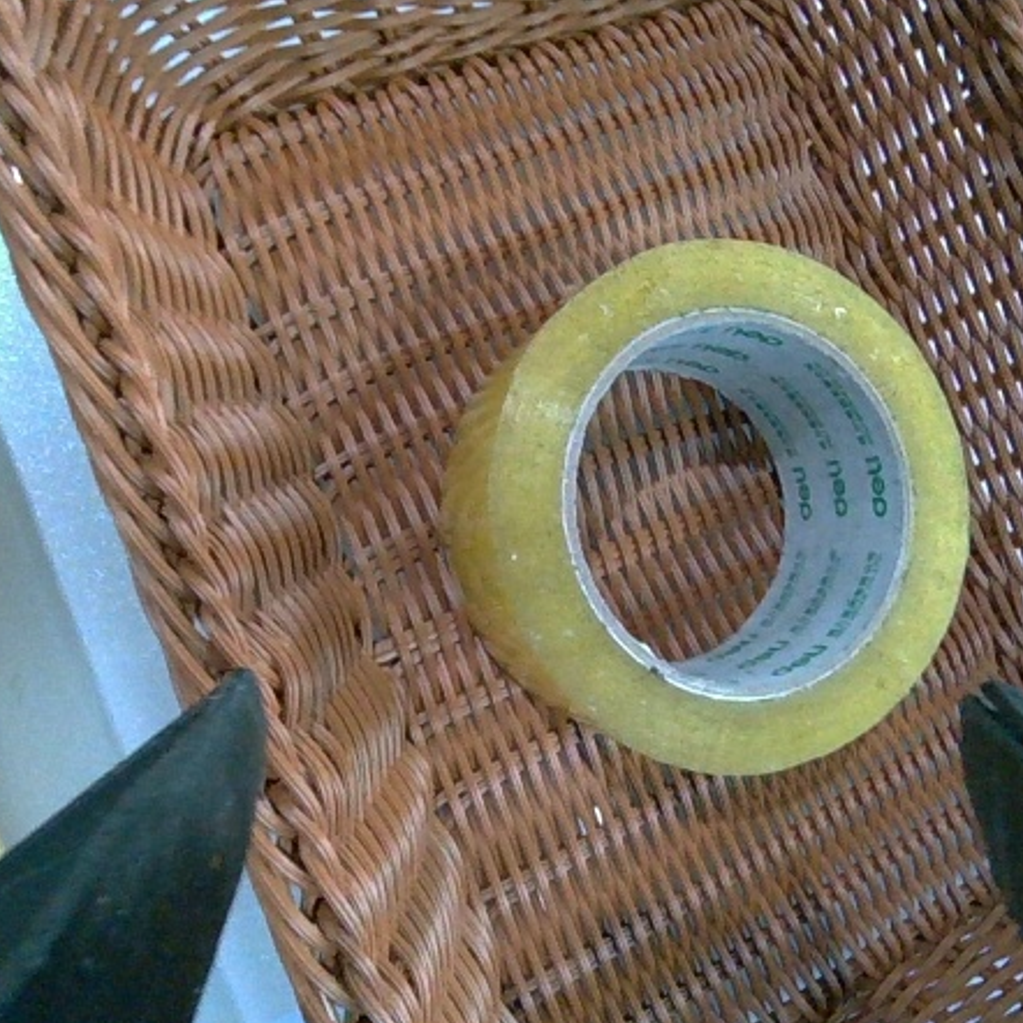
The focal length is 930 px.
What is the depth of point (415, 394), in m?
0.235
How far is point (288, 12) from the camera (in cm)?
21.6
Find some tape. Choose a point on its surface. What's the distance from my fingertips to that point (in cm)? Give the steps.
Where the fingertips would meet: at (600, 708), depth ≈ 10.2 cm
Tape: at (760, 322), depth ≈ 19.8 cm
Ahead = object depth − fingertip depth = 19.8 − 10.2 = 9.6 cm
Right of the fingertips ≈ 4.3 cm
Down from the fingertips ≈ -6.2 cm
Total distance = √(ahead² + right² + down²) = √(9.6² + 4.3² + (-6.2)²) = 12.2 cm
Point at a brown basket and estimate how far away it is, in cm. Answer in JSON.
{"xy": [302, 184], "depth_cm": 23.2}
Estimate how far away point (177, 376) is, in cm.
18.0
